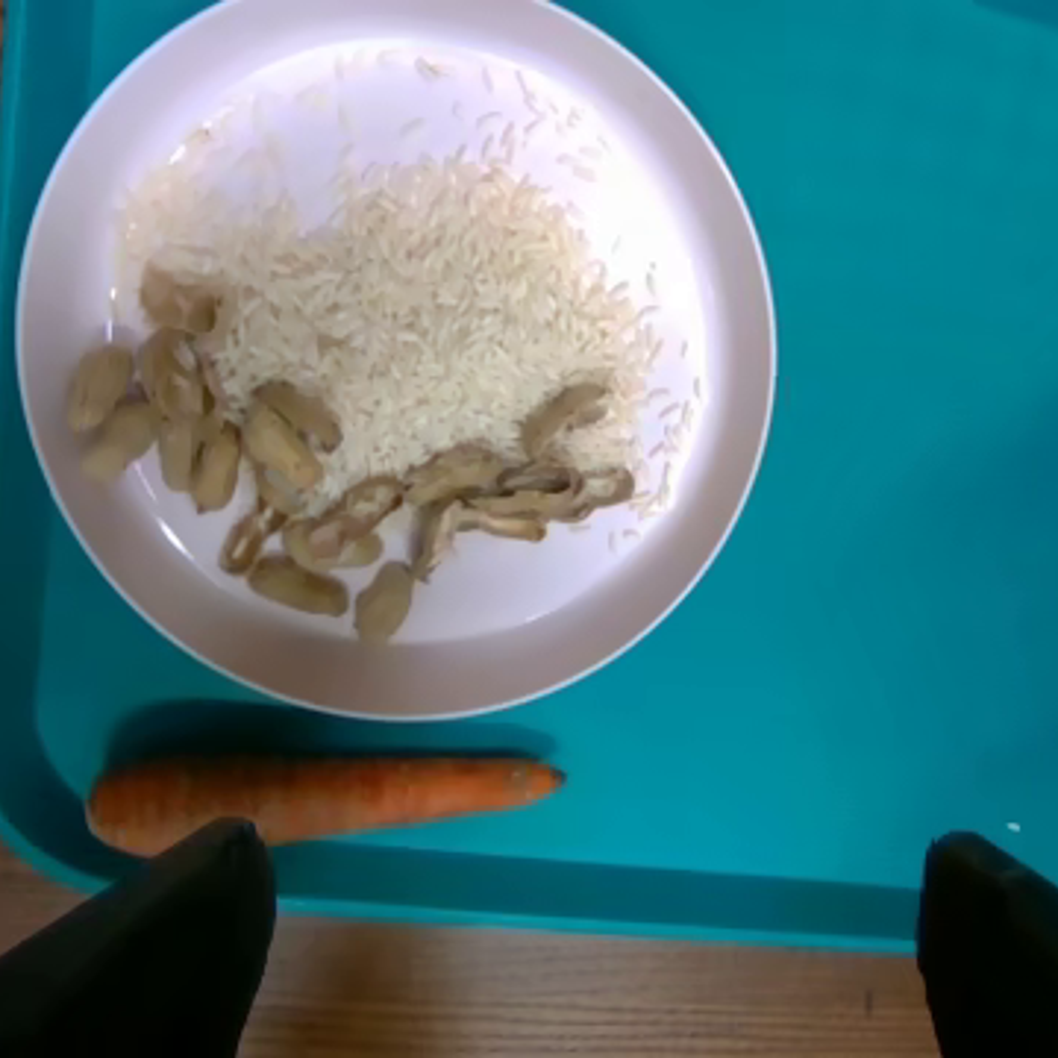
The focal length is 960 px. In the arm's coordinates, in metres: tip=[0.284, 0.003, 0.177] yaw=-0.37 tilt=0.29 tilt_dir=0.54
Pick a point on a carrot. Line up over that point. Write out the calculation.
Carrot: at (315, 794)
Going straight down, the gripper lands at: (484, 516)
Gap right in the image ≈ -0.048 m
Gap up in the image ≈ -0.078 m
Image right, in the arm's axes = (cos(yaw), sin(yaw)) = (cos(-0.37), sin(-0.37)) = (0.932, -0.362)
Image up, in the arm's axes = (-sin(yaw), cos(yaw)) = (0.362, 0.932)
Move = gap right · image right + gap up · image up = -0.048 · (0.932, -0.362) + (-0.078) · (0.362, 0.932) = (-0.073, -0.055) m
Target = tip + move = (0.284, 0.003) + (-0.073, -0.055) = (0.211, -0.052) m
Distance to move = √((-0.073)² + (-0.055)²) = 0.091 m
Lined up before the move (within 0.02 m)? 0.091 ≥ 0.02, so no
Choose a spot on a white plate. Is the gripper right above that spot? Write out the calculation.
White plate: at (671, 442)
Going straight down, the gripper lands at: (484, 516)
Gap right in the image ≈ 0.054 m
Gap up in the image ≈ 0.019 m
Image right, in the arm's axes = (cos(yaw), sin(yaw)) = (cos(-0.37), sin(-0.37)) = (0.932, -0.362)
Image up, in the arm's axes = (-sin(yaw), cos(yaw)) = (0.362, 0.932)
Move = gap right · image right + gap up · image up = 0.054 · (0.932, -0.362) + 0.019 · (0.362, 0.932) = (0.057, -0.002) m
Target = tip + move = (0.284, 0.003) + (0.057, -0.002) = (0.341, 0.001) m
Distance to move = √(0.057² + (-0.002)²) = 0.057 m
Lined up (within 0.02 m)? 0.057 ≥ 0.02, so no
